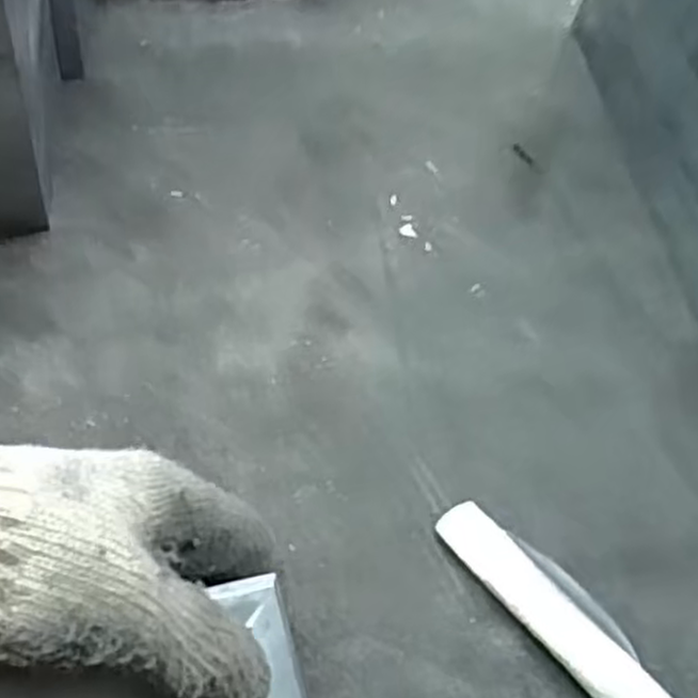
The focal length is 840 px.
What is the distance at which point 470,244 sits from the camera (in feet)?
1.63

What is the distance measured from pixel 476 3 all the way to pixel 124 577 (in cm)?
54.3

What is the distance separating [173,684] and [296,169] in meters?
0.35

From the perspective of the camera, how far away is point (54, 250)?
1.459 ft

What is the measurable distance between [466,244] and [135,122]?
8.26 inches

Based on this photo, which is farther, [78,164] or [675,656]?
[78,164]

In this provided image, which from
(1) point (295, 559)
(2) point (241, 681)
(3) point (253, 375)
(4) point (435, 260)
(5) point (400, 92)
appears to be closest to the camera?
(2) point (241, 681)

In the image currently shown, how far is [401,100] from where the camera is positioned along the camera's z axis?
0.57 metres

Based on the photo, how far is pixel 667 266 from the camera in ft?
1.65

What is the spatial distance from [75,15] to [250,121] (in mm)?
118

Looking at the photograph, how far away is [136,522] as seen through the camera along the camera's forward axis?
22.9cm

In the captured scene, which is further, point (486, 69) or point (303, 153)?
point (486, 69)

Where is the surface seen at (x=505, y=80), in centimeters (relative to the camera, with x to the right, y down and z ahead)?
(9.5, -16.8, 59.3)

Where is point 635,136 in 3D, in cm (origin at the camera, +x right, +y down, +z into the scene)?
(16.3, -12.1, 54.8)

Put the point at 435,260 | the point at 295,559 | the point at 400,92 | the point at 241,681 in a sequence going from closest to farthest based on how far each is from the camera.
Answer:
the point at 241,681 → the point at 295,559 → the point at 435,260 → the point at 400,92

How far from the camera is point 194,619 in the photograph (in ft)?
0.73

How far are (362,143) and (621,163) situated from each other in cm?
15.4

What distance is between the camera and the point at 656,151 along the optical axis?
527 millimetres

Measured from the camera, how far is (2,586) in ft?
0.63

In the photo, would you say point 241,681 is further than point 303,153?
No

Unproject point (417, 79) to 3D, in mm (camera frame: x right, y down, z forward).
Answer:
(39, -169, 582)

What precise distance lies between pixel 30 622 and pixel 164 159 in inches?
14.07

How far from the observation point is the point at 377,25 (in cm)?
61.2
